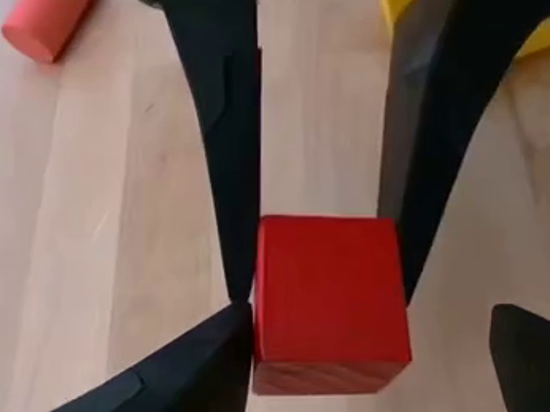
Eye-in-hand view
**Question:** Suppose the image is rotated 180 degrees. Which of the orange cylinder located at (46, 11) or the red block located at (329, 296) would end up nearer the top edge?
**Answer:** The red block.

**Question:** A pointer held at the orange cylinder located at (46, 11) should indicate the red block located at (329, 296). Which way in the image does it aim horizontally, left or right?
**Answer:** Right.

**Question:** Swiping on a touchscreen showing this image from the red block located at (329, 296) straight over to the orange cylinder located at (46, 11), would the swipe go left or right?
**Answer:** Left.

**Question:** Suppose one were moved onto the camera's line of sight to the other, both keeping their distances. Which of the orange cylinder located at (46, 11) or the red block located at (329, 296) would be blocked?
**Answer:** The orange cylinder.

